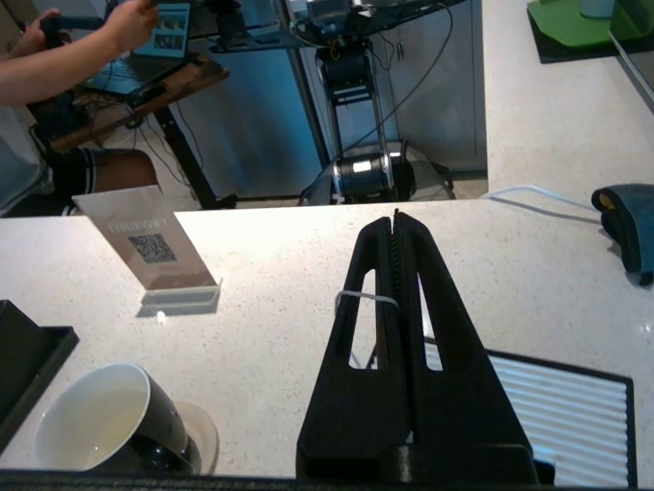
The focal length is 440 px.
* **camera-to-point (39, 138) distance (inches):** 49
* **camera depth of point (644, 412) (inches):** 13
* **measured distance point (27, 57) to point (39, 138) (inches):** 13
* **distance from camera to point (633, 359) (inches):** 14
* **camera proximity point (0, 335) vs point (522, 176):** point (0, 335)
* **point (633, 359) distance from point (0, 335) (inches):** 24
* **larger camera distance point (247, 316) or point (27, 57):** point (27, 57)
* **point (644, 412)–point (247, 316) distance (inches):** 15
